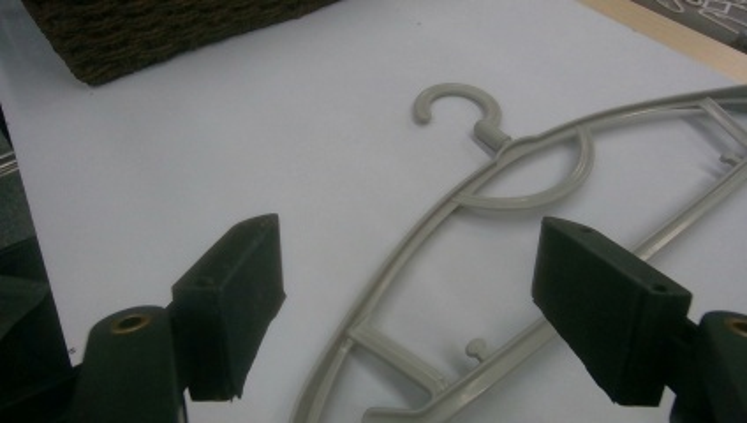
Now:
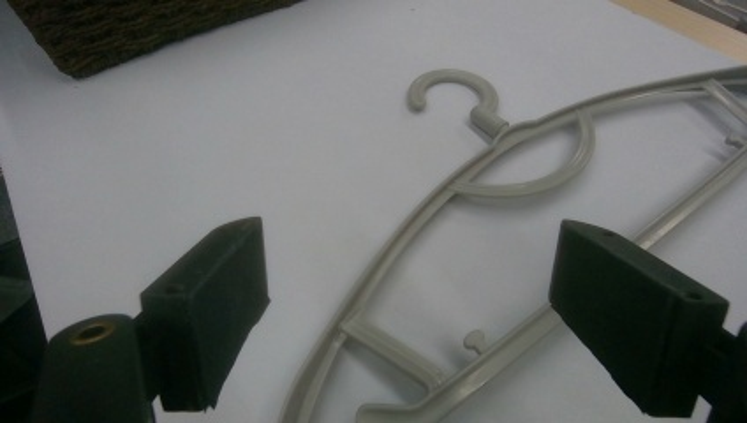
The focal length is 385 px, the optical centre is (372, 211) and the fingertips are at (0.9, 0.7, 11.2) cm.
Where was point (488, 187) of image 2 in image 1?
[491, 200]
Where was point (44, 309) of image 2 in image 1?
[62, 309]
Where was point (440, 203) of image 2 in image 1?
[445, 214]
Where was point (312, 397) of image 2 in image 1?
[321, 400]
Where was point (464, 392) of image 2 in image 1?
[465, 398]
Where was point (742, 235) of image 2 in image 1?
[736, 250]
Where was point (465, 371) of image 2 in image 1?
[467, 377]
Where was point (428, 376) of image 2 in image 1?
[432, 382]
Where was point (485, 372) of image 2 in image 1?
[486, 379]
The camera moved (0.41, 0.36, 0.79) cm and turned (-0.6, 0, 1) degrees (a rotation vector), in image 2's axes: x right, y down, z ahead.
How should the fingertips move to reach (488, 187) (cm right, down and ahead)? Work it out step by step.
Same point in image 1: (491, 200)
Lens distortion: small
Corrected for the turn = (491, 200) rotated by (0.6, 0, -1) degrees = (491, 194)
Parallax in y = 194 - 187 = 7 px, too small to triangulate
Depth by eye ≈ 22.6 cm
Right of the camera = (x - centre x) × depth / focal length = (488 - 372) × 22.6 / 385 = 6.8 cm
Down from the camera = (y - centre y) × depth / focal length = (187 - 211) × 22.6 / 385 = -1.4 cm
From the fingertips = (right, down, depth) - fingertips = (6.8, -1.4, 22.6) - (0.9, 0.7, 11.2) = (5.9, -2.1, 11.4) cm
Between the fingers? no
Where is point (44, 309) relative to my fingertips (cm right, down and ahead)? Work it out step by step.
Same point in image 1: (62, 309)
Lens distortion: small
Corrected for the turn = (62, 309) rotated by (0.6, 0, -1) degrees = (65, 310)
Parallax in x = 65 - 44 = 21 px
Pixels from centre = 65 - 372 = -307 px
Depth = (focal length × move right - pixels from centre × move ahead) / parallax = (385 × 0.41 - (-307) × 0.79) / 21 = (157.85 - (-242.53)) / 21 = 400.38 / 21 = 19.1 cm
Right of the camera ≈ -16.5 cm
Down from the camera ≈ 4.9 cm
From the fingertips = (right, down, depth) - fingertips = (-16.5, 4.9, 19.1) - (0.9, 0.7, 11.2) = (-17.4, 4.2, 7.9) cm
Between the fingers? no
